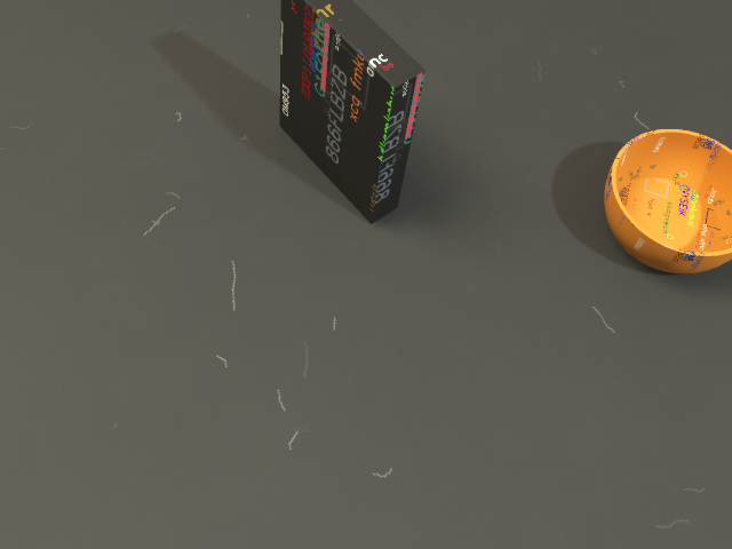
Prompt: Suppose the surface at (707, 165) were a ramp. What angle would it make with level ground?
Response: 78°

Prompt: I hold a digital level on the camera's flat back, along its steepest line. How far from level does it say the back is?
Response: 31°

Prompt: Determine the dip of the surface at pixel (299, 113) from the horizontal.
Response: 90°

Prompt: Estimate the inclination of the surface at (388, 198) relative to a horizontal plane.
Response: 90°

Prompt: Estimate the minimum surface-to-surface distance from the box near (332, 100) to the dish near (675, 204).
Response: 91 mm

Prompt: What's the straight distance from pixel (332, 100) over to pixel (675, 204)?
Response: 172 mm

